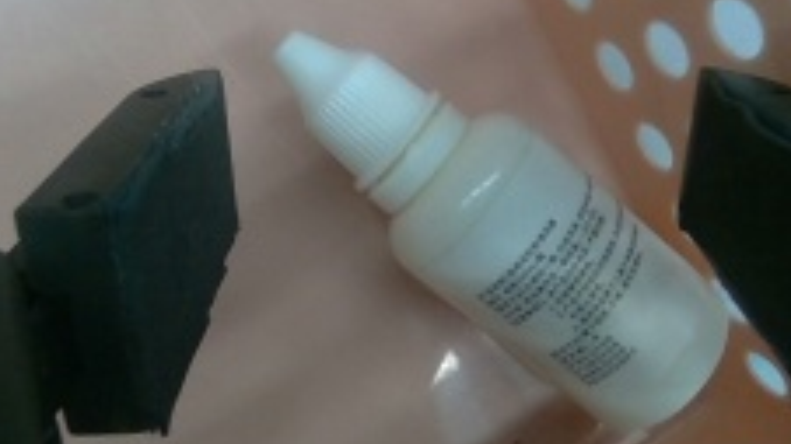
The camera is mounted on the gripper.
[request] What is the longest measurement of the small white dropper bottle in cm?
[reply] about 8.3 cm
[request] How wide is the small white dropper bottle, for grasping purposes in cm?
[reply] about 2.8 cm
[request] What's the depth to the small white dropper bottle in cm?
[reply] about 11.1 cm
